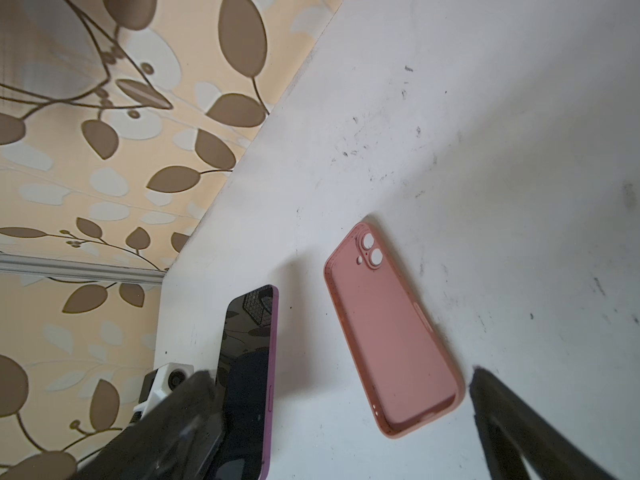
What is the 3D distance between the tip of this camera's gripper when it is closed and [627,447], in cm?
13.4

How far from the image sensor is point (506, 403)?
0.076 meters

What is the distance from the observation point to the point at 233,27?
0.405 meters

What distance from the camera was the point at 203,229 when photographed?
2.192 feet

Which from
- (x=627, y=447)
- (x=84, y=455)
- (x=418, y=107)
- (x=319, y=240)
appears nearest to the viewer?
(x=627, y=447)

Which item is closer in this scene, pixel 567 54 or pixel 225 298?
pixel 567 54

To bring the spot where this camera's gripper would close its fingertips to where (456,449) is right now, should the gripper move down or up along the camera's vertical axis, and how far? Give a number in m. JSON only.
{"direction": "down", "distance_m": 0.072}

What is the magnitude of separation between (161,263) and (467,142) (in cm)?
90.5

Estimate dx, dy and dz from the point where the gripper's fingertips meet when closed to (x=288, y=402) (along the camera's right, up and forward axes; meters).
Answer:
(-0.040, -0.113, 0.198)

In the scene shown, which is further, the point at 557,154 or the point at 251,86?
the point at 251,86

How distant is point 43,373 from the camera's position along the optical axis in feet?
2.264

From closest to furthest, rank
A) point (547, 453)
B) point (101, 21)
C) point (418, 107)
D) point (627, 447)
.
point (547, 453)
point (627, 447)
point (418, 107)
point (101, 21)

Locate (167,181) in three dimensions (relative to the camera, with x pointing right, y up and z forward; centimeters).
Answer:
(-33.5, 12.3, 61.6)

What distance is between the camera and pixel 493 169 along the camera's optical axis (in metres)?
0.175

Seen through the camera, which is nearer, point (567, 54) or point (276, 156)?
point (567, 54)

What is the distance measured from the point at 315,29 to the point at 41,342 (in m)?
0.915

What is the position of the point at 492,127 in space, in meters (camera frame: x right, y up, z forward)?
(0.121, 0.074, 0.180)

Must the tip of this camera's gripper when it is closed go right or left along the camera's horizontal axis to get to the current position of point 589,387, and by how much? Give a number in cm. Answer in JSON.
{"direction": "right", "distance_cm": 12.4}

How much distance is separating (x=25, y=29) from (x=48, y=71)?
51 millimetres

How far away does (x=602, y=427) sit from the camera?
0.118 m

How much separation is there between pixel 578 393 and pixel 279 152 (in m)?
0.412

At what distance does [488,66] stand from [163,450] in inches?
10.60

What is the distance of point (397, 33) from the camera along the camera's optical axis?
0.272 metres

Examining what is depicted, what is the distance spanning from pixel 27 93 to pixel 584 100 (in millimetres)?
680

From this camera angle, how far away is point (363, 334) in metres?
0.232

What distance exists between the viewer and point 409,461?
184 mm

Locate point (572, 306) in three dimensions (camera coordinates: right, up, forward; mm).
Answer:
(132, -32, 132)
